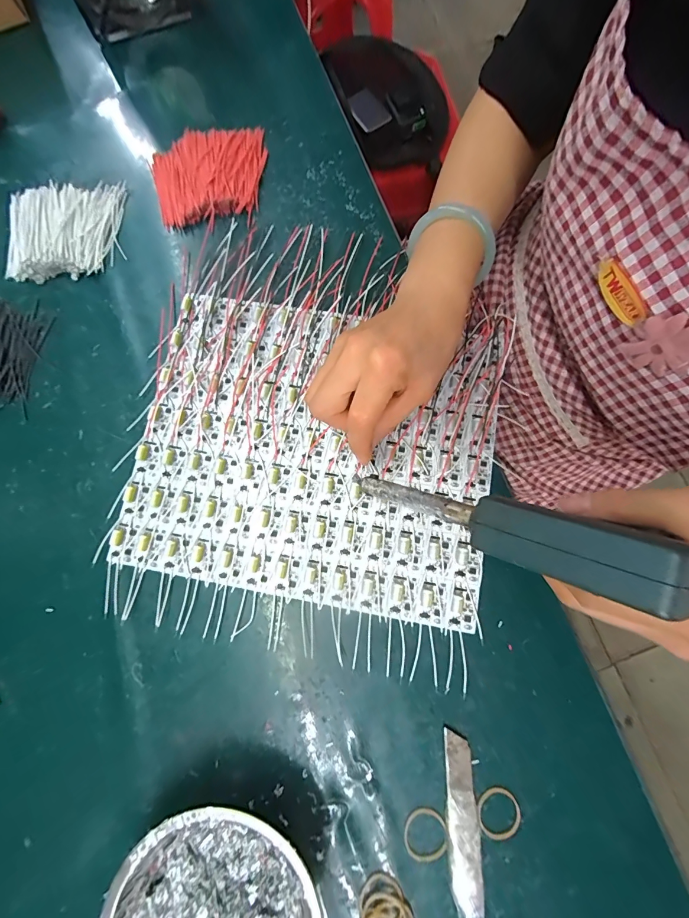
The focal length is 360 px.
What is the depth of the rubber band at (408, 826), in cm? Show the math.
Edges: (425, 806), (425, 863)
Physical size ≈ 3.9 cm
Size in the image = 863 − 806 = 57 px
Depth = focal length × physical size ÷ size in the image = 360 × 3.9 ÷ 57 = 24.6 cm
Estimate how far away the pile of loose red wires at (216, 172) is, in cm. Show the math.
Edges: (151, 167), (265, 167)
Physical size ≈ 11.1 cm
Size in the image = 265 − 151 = 114 px
Depth = focal length × physical size ÷ size in the image = 360 × 11.1 ÷ 114 = 35.1 cm
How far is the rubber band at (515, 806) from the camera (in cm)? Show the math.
Edges: (499, 785), (499, 842)
Physical size ≈ 3.8 cm
Size in the image = 842 − 785 = 57 px
Depth = focal length × physical size ÷ size in the image = 360 × 3.8 ÷ 57 = 24.0 cm
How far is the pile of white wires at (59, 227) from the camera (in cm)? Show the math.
Edges: (9, 231), (119, 231)
Physical size ≈ 10.6 cm
Size in the image = 119 − 9 = 110 px
Depth = focal length × physical size ÷ size in the image = 360 × 10.6 ÷ 110 = 34.7 cm
